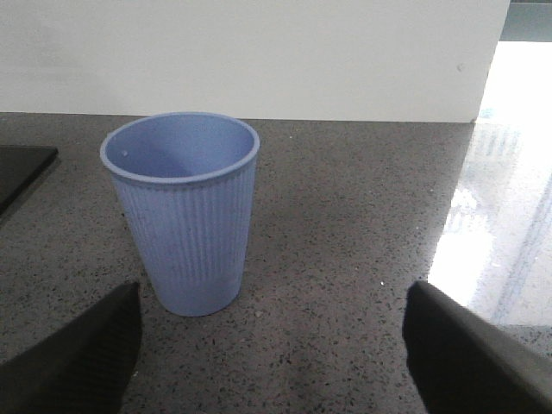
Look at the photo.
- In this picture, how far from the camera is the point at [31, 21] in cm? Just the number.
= 46.9
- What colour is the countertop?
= The countertop is dark grey with small speckles.
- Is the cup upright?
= Yes, the cup is standing with its open rim facing up.
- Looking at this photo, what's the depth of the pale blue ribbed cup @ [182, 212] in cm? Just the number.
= 20.8
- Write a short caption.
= A ribbed cup stands on a speckled counter in front of a robot gripper.
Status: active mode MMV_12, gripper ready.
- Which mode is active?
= MMV_12
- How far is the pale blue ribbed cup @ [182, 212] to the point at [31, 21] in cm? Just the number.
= 40.0
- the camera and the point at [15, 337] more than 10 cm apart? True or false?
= True
